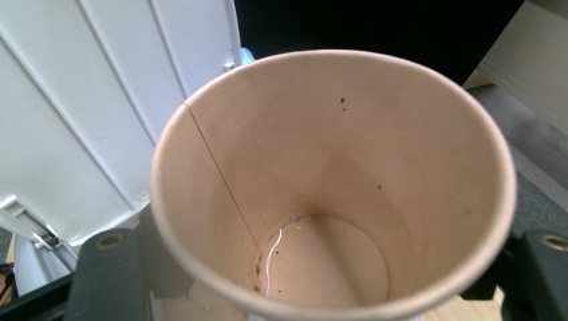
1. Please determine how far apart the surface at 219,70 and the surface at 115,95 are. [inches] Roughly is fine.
Around 3 in, point to point.
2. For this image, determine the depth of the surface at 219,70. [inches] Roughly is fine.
Roughly 8 in from the viewpoint.
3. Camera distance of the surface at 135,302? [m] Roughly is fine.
That's 0.05 m.
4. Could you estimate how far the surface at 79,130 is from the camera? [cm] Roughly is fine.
Roughly 15 cm from the viewpoint.
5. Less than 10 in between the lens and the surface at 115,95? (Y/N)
Y.
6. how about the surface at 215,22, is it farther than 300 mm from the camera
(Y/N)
N.
